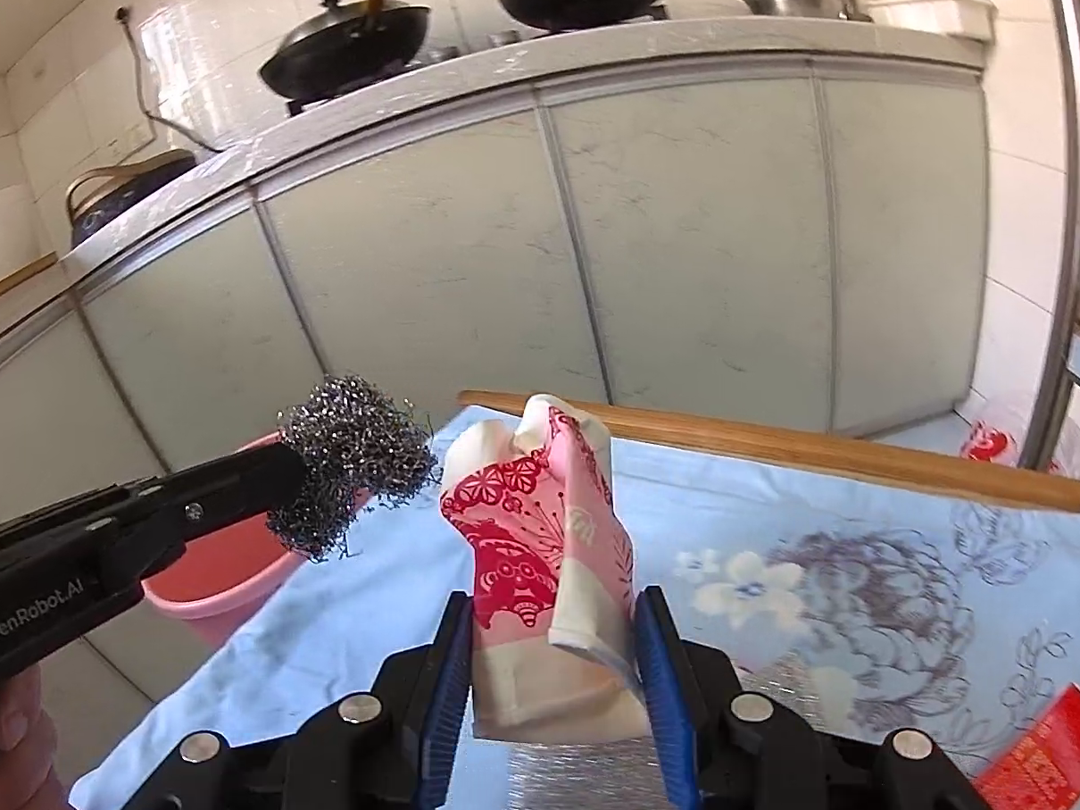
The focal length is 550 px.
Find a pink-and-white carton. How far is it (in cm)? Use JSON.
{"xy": [544, 554], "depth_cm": 12.4}
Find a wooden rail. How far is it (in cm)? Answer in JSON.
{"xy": [821, 442], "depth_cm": 30.7}
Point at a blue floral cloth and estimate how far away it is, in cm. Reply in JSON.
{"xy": [910, 589], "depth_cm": 22.0}
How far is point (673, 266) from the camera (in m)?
0.728
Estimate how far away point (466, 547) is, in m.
0.321
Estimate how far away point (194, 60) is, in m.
0.817
